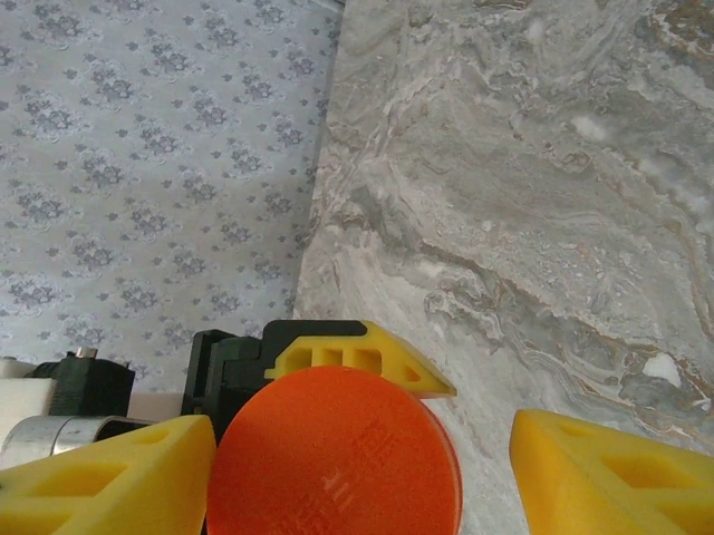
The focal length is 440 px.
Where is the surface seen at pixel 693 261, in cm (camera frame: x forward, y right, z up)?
(26.7, 20.7, 0.4)

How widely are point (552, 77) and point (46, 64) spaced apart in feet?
1.93

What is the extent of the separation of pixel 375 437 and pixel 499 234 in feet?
1.10

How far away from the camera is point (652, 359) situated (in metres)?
0.28

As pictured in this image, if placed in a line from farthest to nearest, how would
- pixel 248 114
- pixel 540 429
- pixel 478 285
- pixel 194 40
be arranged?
pixel 248 114, pixel 194 40, pixel 478 285, pixel 540 429

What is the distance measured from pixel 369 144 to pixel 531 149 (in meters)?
0.25

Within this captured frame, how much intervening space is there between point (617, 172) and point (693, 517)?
0.30 metres

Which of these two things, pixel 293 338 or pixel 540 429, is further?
pixel 293 338

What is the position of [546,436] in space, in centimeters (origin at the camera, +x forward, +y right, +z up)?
(7.7, 3.4, -3.0)

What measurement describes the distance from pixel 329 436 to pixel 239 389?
0.09m

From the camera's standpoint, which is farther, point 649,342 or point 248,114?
point 248,114

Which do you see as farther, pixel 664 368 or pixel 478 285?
pixel 478 285

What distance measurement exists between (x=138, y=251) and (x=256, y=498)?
24.92 inches

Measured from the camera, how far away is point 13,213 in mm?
549

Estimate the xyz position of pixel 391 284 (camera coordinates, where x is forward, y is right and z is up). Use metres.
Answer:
(0.511, 0.038, -0.020)

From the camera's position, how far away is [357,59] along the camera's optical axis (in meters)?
0.62

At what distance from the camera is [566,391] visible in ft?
1.07

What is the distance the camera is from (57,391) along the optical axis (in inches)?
4.50

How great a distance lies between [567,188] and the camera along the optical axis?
33.9cm

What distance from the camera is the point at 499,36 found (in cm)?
40.8

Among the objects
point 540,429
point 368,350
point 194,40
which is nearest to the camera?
point 540,429

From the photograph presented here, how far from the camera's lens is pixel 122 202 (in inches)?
24.07

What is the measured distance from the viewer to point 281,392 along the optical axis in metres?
0.09

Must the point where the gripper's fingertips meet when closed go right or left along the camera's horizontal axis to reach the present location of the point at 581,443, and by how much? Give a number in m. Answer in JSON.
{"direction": "right", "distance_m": 0.037}

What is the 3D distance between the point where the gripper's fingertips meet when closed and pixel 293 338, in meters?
0.07

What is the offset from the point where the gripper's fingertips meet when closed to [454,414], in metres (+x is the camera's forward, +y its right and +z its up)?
(0.322, 0.091, -0.104)

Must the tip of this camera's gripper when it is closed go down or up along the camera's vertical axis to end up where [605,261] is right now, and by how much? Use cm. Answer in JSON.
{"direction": "up", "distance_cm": 4.0}
